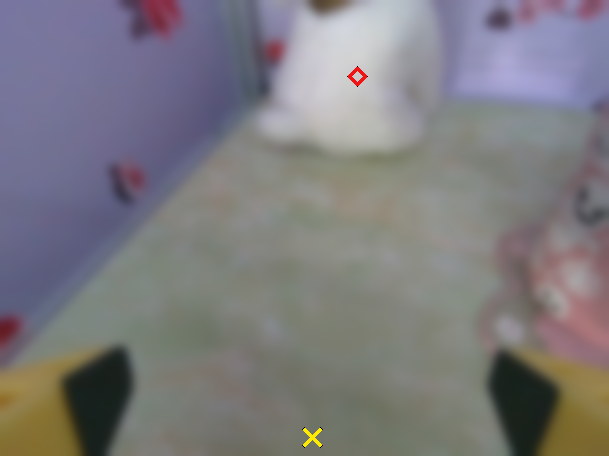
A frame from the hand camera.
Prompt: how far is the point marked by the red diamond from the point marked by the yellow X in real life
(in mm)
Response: Around 234 millimetres.

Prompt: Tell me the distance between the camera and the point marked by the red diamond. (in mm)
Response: Somewhere near 273 millimetres.

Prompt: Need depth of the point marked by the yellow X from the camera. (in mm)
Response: Looks like 168 millimetres.

